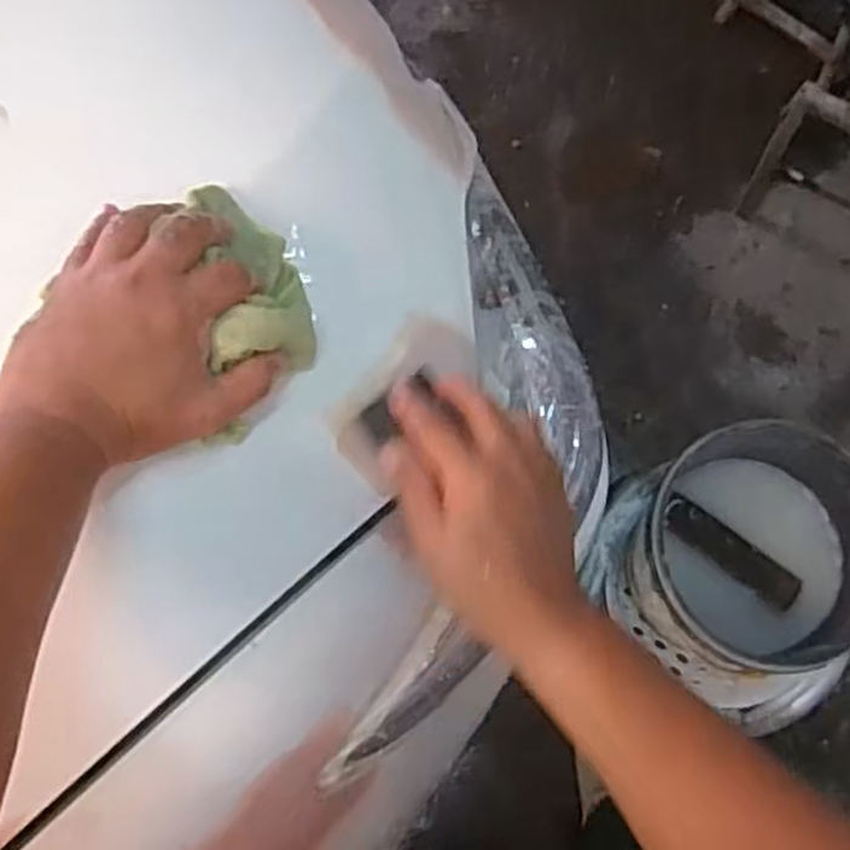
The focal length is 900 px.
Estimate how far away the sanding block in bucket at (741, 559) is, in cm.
92.8
